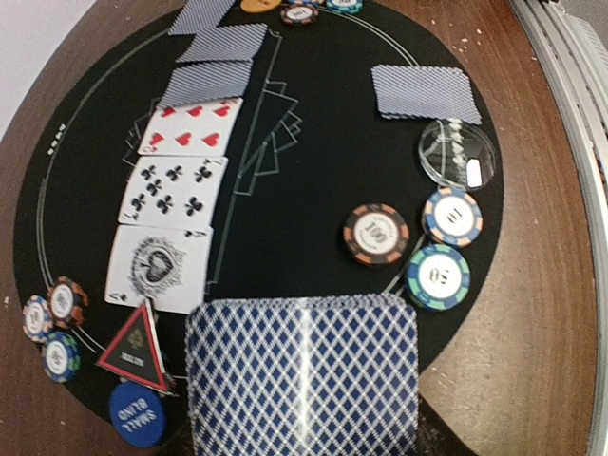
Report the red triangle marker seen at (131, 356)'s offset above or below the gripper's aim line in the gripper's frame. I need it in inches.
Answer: Down: 2.4 in
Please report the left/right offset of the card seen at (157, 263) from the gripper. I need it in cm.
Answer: Left: 11.4 cm
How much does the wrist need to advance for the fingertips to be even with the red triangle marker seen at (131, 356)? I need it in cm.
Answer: About 6.8 cm
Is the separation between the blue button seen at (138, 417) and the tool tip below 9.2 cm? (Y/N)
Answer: N
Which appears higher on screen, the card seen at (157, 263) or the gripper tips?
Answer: The card seen at (157, 263)
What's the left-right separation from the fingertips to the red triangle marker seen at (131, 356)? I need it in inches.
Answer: Left: 4.9 in
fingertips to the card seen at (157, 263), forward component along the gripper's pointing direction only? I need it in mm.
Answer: About 120 mm
